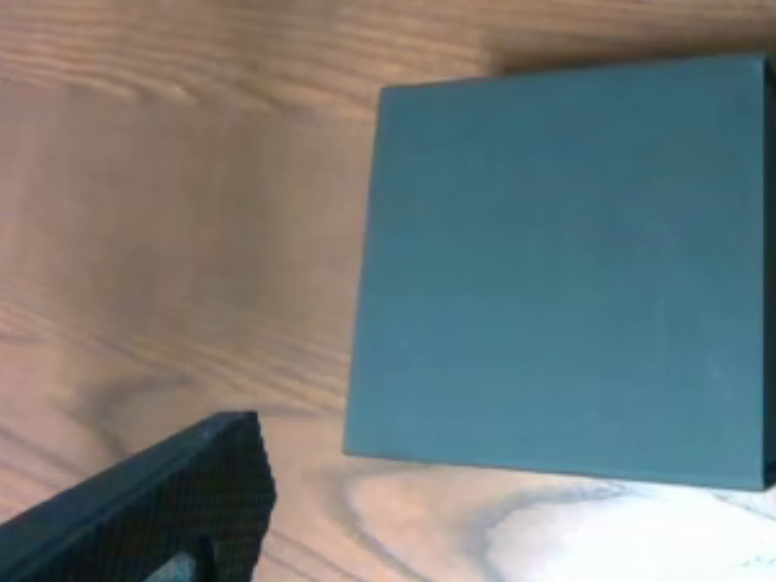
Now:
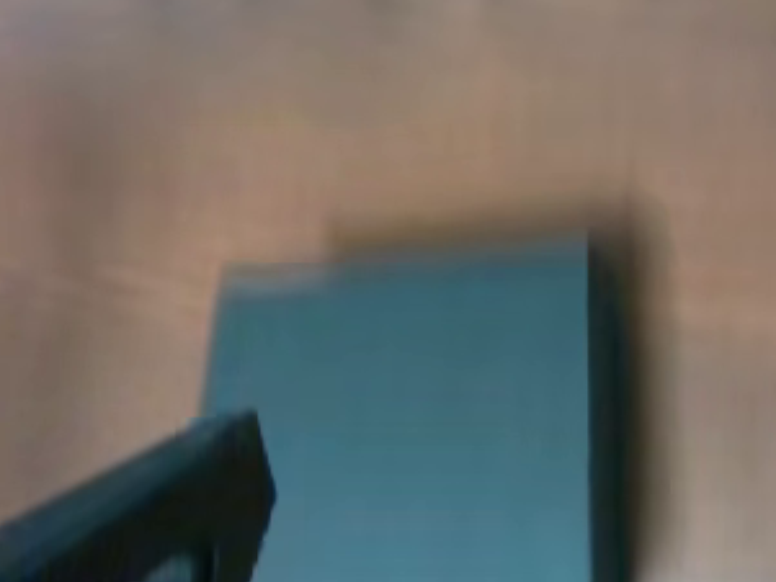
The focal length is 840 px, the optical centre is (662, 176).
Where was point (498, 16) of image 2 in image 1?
out of view
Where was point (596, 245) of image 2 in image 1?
[775, 64]
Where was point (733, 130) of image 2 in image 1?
out of view
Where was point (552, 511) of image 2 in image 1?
[723, 353]
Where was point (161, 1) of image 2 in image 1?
out of view
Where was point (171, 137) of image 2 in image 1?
out of view
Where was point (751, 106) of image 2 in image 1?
out of view
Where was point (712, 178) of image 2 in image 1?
out of view
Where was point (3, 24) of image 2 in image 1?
out of view
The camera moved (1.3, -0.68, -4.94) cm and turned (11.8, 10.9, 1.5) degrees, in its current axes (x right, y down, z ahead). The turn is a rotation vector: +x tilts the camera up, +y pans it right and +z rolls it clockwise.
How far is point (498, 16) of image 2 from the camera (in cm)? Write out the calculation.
Same point in image 1: out of view, so can't triangulate
Depth by eye ≈ 60.1 cm
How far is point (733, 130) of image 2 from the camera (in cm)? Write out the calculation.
Same point in image 1: out of view, so can't triangulate
Depth by eye ≈ 53.4 cm
